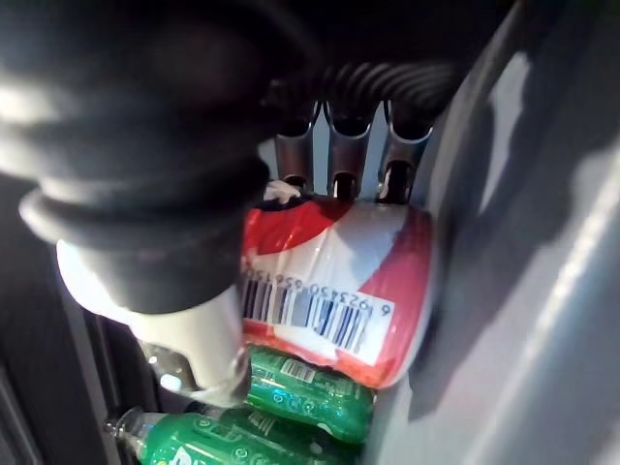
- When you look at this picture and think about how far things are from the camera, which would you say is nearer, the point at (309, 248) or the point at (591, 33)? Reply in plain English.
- Weighing the point at (309, 248) against the point at (591, 33) for camera distance, the nearer is the point at (591, 33).
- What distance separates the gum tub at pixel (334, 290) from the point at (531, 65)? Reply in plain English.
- Measured point to point, the gum tub at pixel (334, 290) and the point at (531, 65) are 79 millimeters apart.
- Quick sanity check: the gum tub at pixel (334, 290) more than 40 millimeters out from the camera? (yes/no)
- yes
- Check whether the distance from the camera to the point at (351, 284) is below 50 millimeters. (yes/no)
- no
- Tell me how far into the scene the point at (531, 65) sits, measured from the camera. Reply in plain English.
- The point at (531, 65) is at a depth of 75 millimeters.
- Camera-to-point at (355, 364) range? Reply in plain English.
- The point at (355, 364) has a depth from the camera of 88 millimeters.
